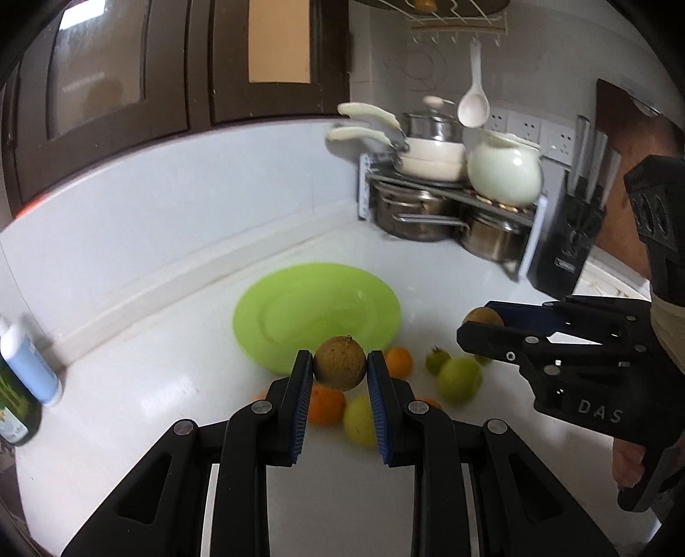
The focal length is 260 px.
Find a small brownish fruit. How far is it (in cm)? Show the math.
Pixel: (338, 358)
Endpoints: (338, 336), (340, 390)
Apparent size = √((340 - 338)² + (390 - 336)²) = 54 px
Physical size ≈ 2.5 cm
Depth = focal length · physical size / apparent size = 260 · 2.5 / 54 = 12.0 cm
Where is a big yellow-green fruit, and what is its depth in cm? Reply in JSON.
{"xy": [460, 378], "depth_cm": 22.2}
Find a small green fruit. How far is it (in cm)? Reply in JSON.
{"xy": [439, 356], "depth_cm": 26.8}
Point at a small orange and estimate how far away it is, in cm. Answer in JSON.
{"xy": [398, 358], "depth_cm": 26.5}
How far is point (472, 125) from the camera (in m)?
0.404
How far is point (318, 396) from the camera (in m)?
0.221
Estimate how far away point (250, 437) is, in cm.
6.4
